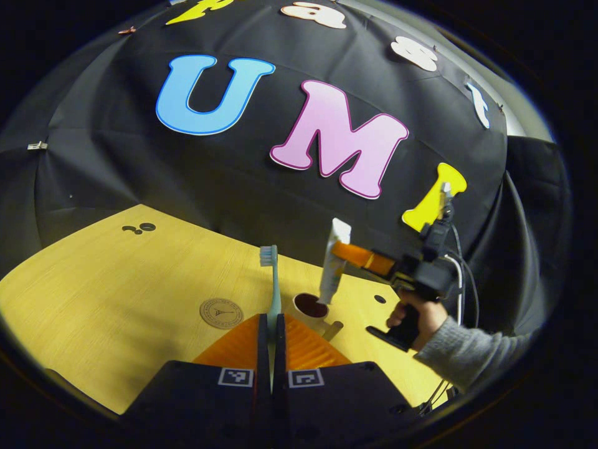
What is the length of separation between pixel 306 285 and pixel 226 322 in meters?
0.32

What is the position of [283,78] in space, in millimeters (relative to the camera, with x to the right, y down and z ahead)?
(-23, -437, 392)

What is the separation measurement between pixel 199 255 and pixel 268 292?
0.22 metres

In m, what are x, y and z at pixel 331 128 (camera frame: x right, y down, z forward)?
(0.095, -0.289, 0.474)

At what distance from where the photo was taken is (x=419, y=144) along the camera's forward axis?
503mm

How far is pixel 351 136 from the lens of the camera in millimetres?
488

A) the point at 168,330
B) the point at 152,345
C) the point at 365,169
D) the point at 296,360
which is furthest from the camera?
the point at 365,169

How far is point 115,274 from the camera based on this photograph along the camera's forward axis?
26.6cm

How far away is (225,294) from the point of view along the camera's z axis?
398 millimetres

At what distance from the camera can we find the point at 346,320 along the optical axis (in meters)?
0.48

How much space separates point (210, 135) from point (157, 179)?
268mm

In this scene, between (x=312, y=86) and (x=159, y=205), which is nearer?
(x=312, y=86)

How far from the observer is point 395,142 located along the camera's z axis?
1.644 feet

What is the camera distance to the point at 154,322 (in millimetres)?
233

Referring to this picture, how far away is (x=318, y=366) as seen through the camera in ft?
0.24

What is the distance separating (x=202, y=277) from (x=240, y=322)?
0.16 meters

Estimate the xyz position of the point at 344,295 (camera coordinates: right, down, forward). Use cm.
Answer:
(15.5, 26.4, 60.9)

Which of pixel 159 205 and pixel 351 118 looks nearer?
pixel 351 118

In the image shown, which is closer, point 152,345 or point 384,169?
point 152,345

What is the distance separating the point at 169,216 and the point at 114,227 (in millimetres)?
241

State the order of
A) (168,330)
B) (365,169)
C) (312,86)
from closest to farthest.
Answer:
(168,330) → (312,86) → (365,169)

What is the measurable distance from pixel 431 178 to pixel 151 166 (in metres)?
0.93

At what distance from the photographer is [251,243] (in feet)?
2.21
